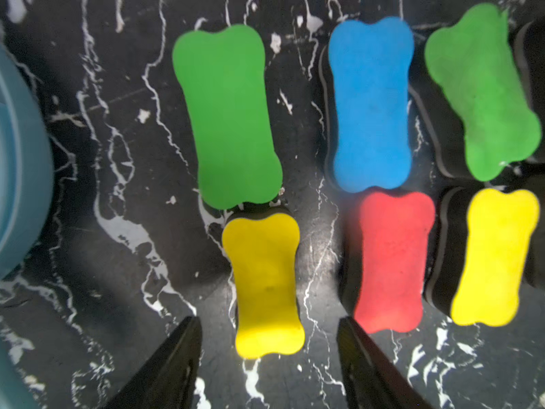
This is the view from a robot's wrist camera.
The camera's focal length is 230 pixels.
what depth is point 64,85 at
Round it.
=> Maybe 0.11 m.
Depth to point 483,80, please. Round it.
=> Looks like 0.10 m.
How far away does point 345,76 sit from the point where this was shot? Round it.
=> Roughly 0.10 m from the viewpoint.
